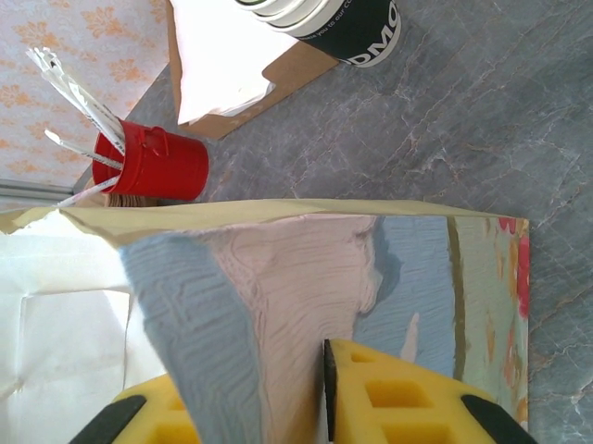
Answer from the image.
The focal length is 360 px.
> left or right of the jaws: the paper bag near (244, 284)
left
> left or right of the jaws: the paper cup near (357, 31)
right
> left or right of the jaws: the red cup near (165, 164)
left
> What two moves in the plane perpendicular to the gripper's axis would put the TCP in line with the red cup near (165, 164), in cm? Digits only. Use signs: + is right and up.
[-16.8, -6.3]
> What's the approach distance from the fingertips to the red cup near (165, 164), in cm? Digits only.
36.5
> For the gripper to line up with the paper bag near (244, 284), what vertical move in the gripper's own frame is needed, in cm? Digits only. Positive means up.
+3.2
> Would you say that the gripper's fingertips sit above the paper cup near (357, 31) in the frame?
no
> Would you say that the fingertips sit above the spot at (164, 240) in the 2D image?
no
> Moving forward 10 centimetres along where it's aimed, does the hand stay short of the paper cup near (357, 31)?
yes
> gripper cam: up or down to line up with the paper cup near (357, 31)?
up
